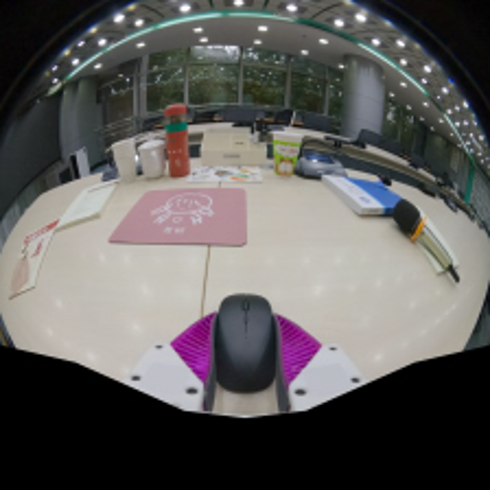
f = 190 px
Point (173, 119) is 0.178 m above the table.
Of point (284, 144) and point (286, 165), point (286, 165) is lower.
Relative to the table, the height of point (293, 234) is 0.000 m.
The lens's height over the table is 0.196 m.
